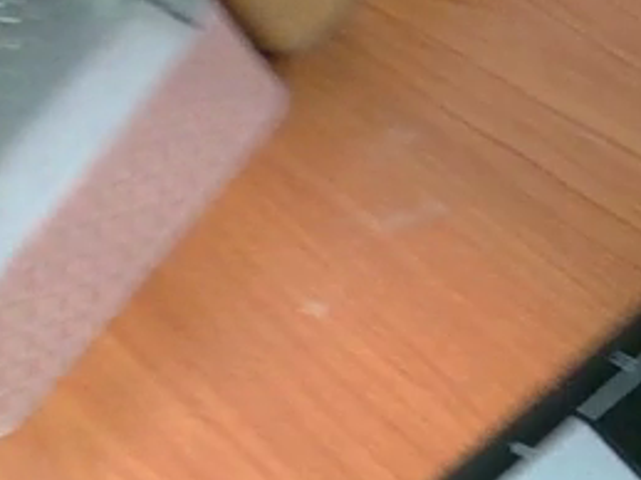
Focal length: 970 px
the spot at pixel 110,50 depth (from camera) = 42 cm.
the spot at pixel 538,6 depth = 33 cm.
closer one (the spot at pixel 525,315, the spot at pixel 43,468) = The spot at pixel 525,315.
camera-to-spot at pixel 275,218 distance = 34 cm.
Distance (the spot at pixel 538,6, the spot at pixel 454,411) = 14 cm.
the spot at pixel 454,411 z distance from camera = 27 cm.
